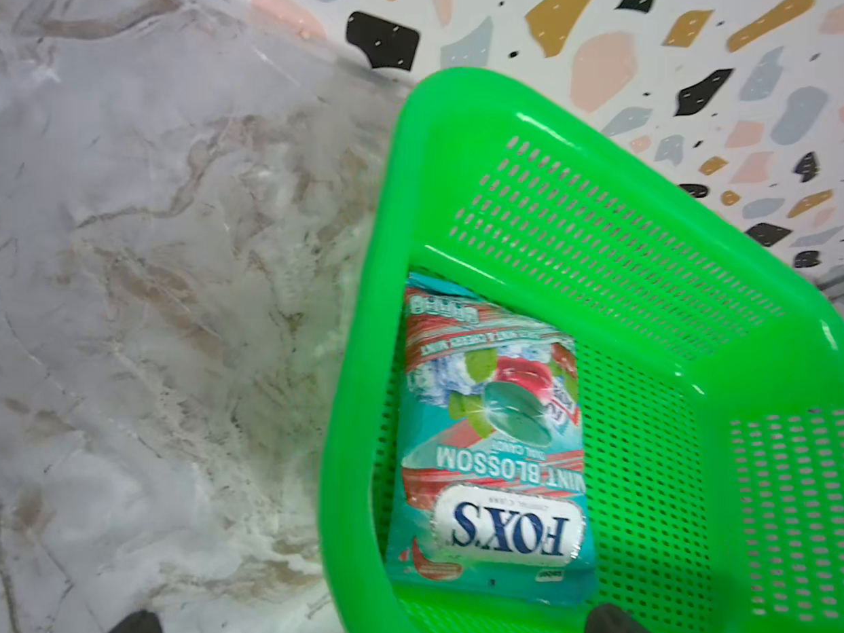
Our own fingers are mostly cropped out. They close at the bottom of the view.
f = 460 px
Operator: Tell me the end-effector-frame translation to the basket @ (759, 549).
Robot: right: 26.6 centimetres / down: 15.6 centimetres / forward: 16.7 centimetres
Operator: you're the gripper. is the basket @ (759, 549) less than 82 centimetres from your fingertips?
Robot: yes
